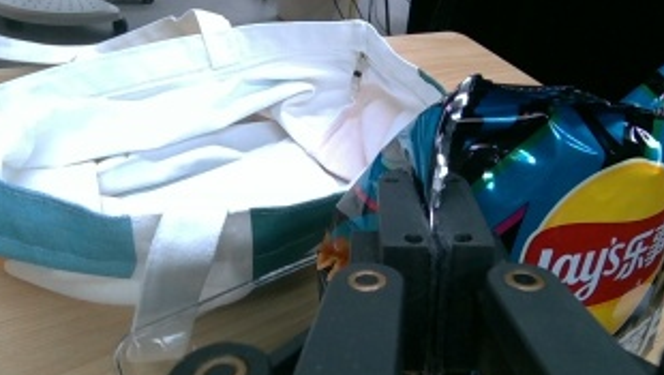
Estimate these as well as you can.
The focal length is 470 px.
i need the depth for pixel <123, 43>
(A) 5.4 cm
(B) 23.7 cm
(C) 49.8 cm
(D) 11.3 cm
C
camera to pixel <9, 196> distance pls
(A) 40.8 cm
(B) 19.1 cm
B
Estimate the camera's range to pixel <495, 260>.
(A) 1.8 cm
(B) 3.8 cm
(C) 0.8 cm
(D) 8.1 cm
D
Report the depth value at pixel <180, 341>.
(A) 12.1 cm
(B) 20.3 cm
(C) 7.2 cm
B
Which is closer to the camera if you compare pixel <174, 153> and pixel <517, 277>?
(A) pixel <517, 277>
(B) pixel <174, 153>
A
